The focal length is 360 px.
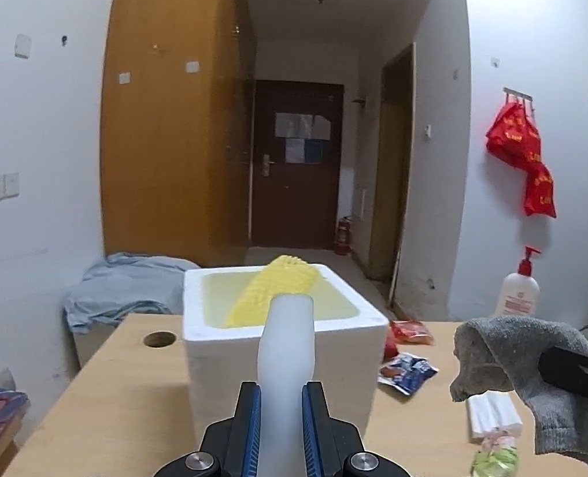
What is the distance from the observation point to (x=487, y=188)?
163.2 cm

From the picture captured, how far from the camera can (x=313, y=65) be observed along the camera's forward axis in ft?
12.893

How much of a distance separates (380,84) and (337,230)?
1.830 metres

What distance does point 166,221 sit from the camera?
1718 millimetres

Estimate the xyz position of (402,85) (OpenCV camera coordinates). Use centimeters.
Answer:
(89.0, -129.9, 268.5)

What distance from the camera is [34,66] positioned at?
3.196ft

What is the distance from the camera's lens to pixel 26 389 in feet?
3.135

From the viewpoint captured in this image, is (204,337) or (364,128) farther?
(364,128)

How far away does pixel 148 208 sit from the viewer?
1700 millimetres

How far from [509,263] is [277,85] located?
3.266 meters

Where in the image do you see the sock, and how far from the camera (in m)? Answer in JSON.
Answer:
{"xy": [532, 361], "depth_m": 0.137}

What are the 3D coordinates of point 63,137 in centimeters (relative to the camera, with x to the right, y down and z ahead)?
(-96.9, -48.0, 125.9)

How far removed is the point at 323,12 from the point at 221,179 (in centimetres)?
212.1

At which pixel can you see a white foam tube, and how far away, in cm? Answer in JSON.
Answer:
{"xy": [284, 361], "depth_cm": 12.9}

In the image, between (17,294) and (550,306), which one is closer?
(17,294)

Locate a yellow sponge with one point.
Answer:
(274, 289)

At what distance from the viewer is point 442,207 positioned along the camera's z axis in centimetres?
190.1

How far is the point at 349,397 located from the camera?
299mm

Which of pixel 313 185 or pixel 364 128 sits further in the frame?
pixel 313 185

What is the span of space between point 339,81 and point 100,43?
3.074 metres
